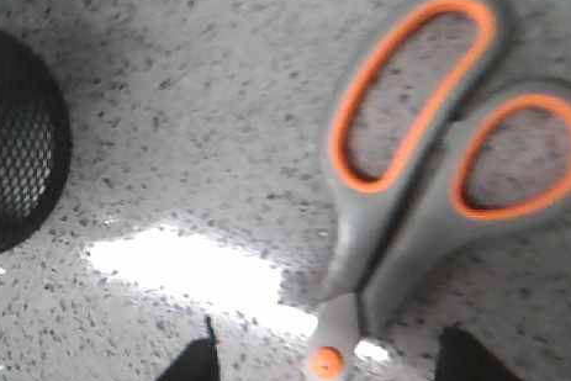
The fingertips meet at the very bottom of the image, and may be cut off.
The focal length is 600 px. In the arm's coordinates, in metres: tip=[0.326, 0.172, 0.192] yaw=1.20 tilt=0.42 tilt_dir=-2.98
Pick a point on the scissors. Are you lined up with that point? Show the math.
Scissors: at (395, 233)
Where the gripper would land: (383, 317)
Gap right in the picture ~ 0.004 m
Gap up in the picture ~ 0.025 m
Picture right, in the arm's axes = (cos(yaw), sin(yaw)) = (cos(1.20), sin(1.20)) = (0.362, 0.932)
Picture up, in the arm's axes = (-sin(yaw), cos(yaw)) = (-0.932, 0.362)
Move = gap right * picture right + gap up * picture up = 0.004 * (0.362, 0.932) + 0.025 * (-0.932, 0.362) = (-0.022, 0.013) m
Target = tip + move = (0.326, 0.172) + (-0.022, 0.013) = (0.304, 0.185) m
Distance to move = sqrt((-0.022)**2 + 0.013**2) = 0.026 m
Lined up (within 0.02 m)? 0.026 >= 0.02, so no
